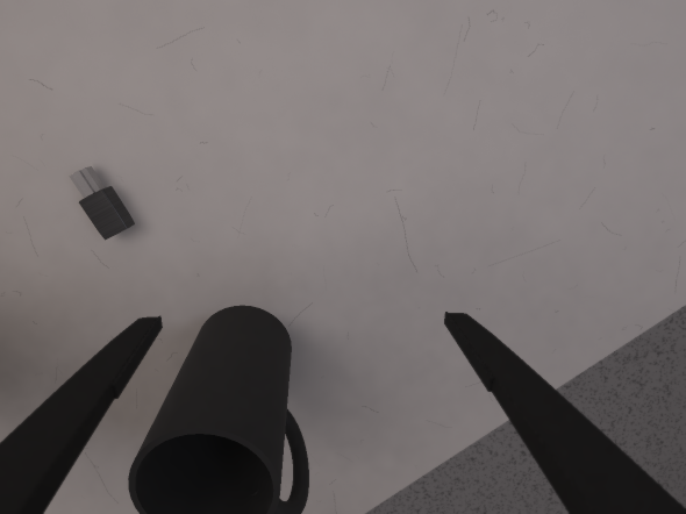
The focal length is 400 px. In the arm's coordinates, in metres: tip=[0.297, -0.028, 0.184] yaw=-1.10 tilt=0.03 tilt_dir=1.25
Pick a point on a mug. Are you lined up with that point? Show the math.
Mug: at (234, 406)
Going straight down, the gripper lands at: (307, 222)
Gap right in the picture ≈ -0.033 m
Gap up in the picture ≈ -0.061 m
Picture right, in the arm's axes = (cos(yaw), sin(yaw)) = (cos(-1.10), sin(-1.10)) = (0.454, -0.891)
Picture up, in the arm's axes = (-sin(yaw), cos(yaw)) = (0.891, 0.454)
Move = gap right · picture right + gap up · picture up = -0.033 · (0.454, -0.891) + (-0.061) · (0.891, 0.454) = (-0.069, 0.002) m
Goal = tip + move = (0.297, -0.028) + (-0.069, 0.002) = (0.228, -0.026) m
Length of the move = √((-0.069)² + 0.002²) = 0.069 m
Lined up (within 0.02 m)? 0.069 ≥ 0.02, so no
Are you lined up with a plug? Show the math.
Plug: at (101, 204)
Going straight down, the gripper lands at: (307, 222)
Gap right in the picture ≈ -0.122 m
Gap up in the picture ≈ 0.015 m
Picture right, in the arm's axes = (cos(yaw), sin(yaw)) = (cos(-1.10), sin(-1.10)) = (0.454, -0.891)
Picture up, in the arm's axes = (-sin(yaw), cos(yaw)) = (0.891, 0.454)
Move = gap right · picture right + gap up · picture up = -0.122 · (0.454, -0.891) + 0.015 · (0.891, 0.454) = (-0.042, 0.116) m
Goal = tip + move = (0.297, -0.028) + (-0.042, 0.116) = (0.255, 0.088) m
Length of the move = √((-0.042)² + 0.116²) = 0.123 m
Lined up (within 0.02 m)? 0.123 ≥ 0.02, so no
